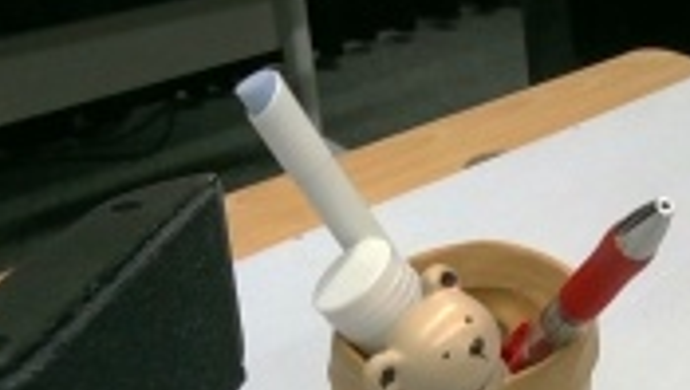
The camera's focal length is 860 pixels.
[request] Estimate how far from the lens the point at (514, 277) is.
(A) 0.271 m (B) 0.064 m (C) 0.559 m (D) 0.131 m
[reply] A
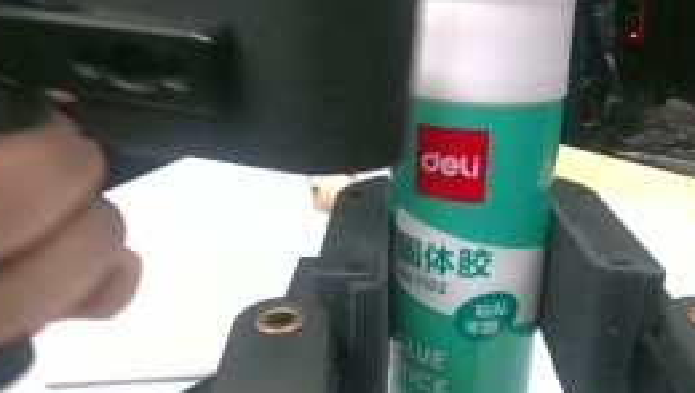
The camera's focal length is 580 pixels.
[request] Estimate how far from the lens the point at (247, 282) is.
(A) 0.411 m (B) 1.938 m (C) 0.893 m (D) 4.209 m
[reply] A
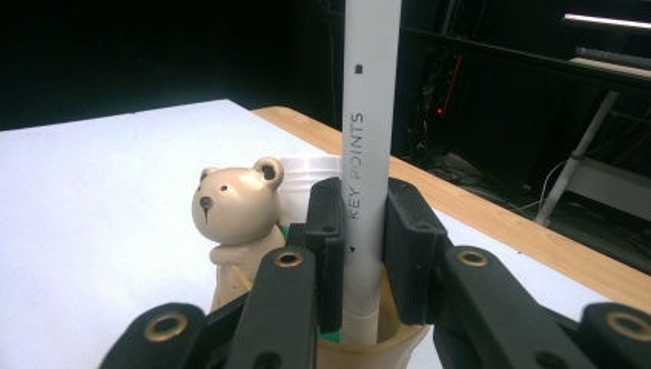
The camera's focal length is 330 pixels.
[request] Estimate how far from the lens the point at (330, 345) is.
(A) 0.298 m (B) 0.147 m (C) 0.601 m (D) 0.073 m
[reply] D
